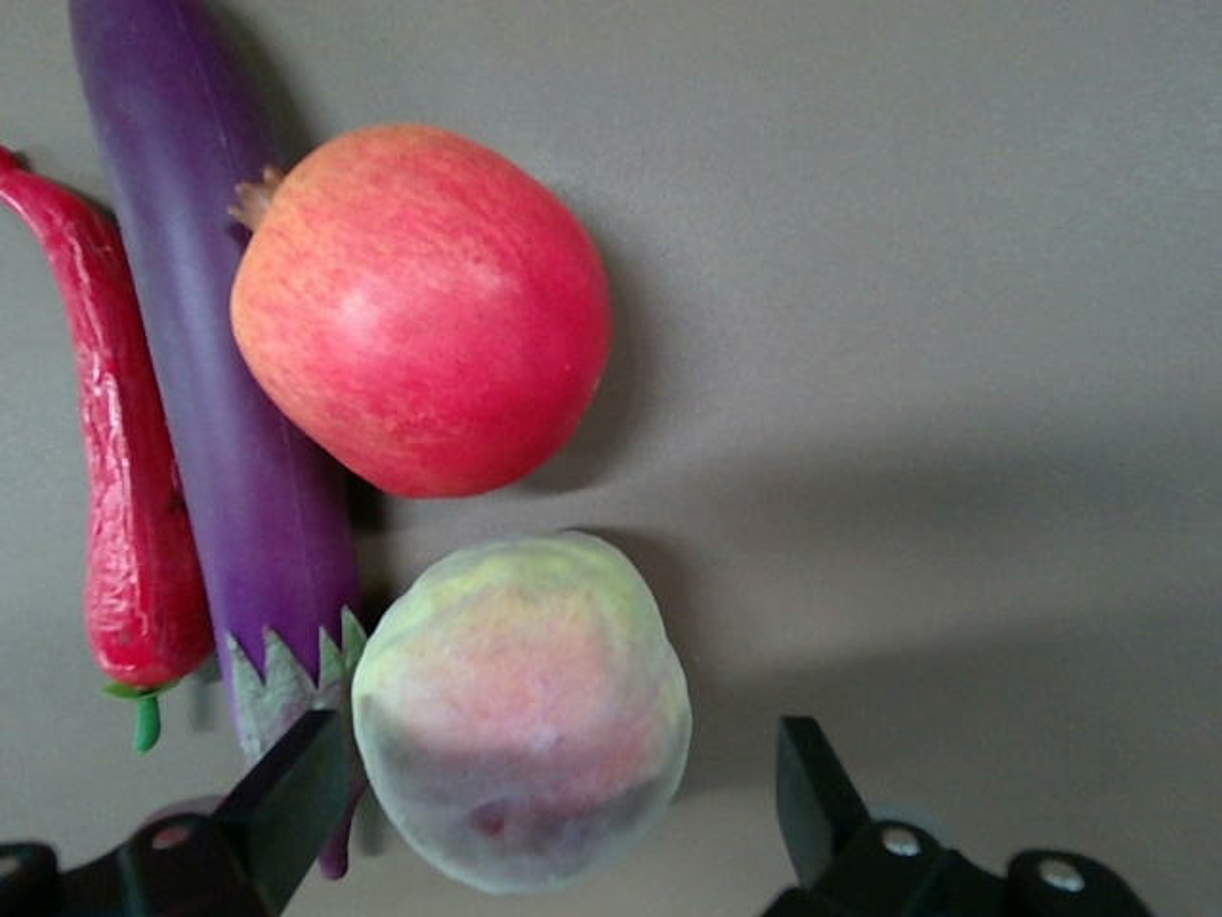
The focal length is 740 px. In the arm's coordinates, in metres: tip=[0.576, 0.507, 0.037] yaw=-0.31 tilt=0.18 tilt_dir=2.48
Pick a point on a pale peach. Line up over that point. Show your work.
Pale peach: pixel (526, 734)
Spot straight below the gripper: (567, 730)
Offset right in the image: about -0.003 m
Offset up in the image: about 0.009 m
Image right, in the arm's axes = (cos(yaw), sin(yaw)) = (cos(-0.31), sin(-0.31)) = (0.952, -0.305)
Image up, in the arm's axes = (-sin(yaw), cos(yaw)) = (0.305, 0.952)
Move = offset right * image right + offset up * image up = -0.003 * (0.952, -0.305) + 0.009 * (0.305, 0.952) = (0.000, 0.009) m
New position = tip + move = (0.576, 0.507) + (0.000, 0.009) = (0.576, 0.516) m
Length of the move = sqrt(0.000^2 + 0.009^2) = 0.009 m
Lined up before moving (within 0.02 m)? 0.009 < 0.02, so yes
